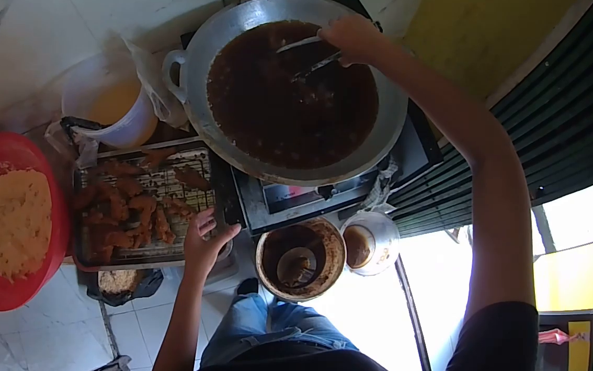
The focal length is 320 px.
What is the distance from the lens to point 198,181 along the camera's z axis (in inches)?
27.56

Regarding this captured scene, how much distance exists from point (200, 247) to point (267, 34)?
46.0cm

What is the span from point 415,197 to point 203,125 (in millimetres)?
866

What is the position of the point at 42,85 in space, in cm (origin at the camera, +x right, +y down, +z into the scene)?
(-60.7, -23.5, 57.3)

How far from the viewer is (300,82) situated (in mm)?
616

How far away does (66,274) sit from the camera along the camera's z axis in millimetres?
1052

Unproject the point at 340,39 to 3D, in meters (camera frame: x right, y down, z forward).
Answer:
(0.077, -0.217, 0.456)

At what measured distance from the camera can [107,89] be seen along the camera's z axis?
671mm

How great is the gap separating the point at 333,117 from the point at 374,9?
477mm

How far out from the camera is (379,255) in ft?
4.550

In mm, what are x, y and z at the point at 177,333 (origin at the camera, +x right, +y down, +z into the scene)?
(-166, 230, 429)

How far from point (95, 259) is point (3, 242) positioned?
29.8 cm

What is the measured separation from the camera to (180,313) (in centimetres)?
44.0

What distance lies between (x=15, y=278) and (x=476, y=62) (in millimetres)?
1410

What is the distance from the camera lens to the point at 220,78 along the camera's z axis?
592mm

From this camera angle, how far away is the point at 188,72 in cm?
53.9

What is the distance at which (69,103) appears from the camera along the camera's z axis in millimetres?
575

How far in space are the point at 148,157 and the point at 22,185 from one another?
15.88 inches
